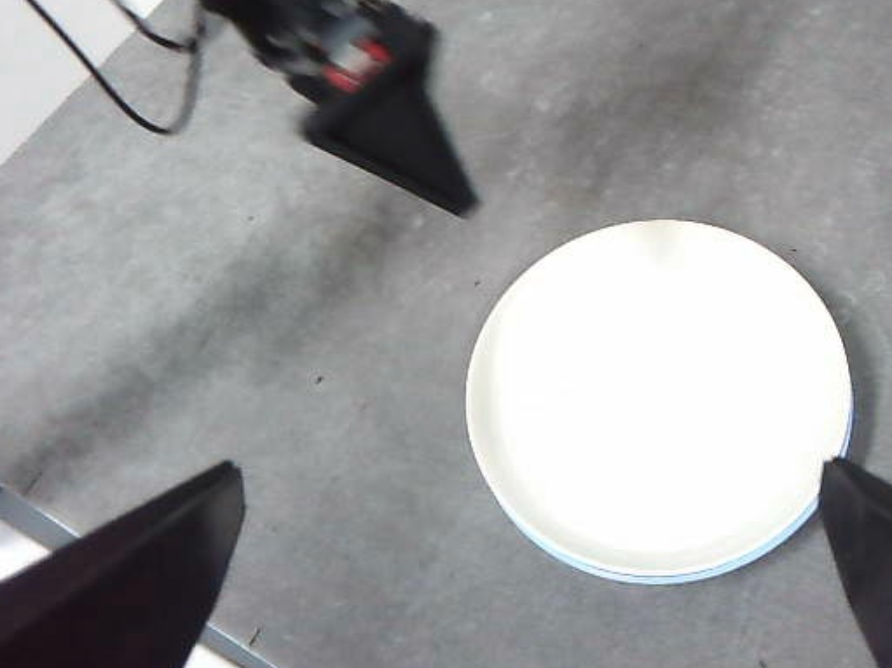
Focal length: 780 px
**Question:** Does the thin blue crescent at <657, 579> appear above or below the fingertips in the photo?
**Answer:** below

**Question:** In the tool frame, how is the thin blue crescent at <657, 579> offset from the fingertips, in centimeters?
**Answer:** 6.0 cm to the right, then 19.0 cm down, then 19.7 cm forward

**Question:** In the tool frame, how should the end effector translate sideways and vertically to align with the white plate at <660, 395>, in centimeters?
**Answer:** 7.3 cm to the right, then 14.0 cm down

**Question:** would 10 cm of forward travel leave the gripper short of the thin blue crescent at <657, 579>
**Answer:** yes

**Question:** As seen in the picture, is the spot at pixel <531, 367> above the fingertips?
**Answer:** yes

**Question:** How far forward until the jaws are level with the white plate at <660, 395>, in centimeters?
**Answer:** 28.7 cm

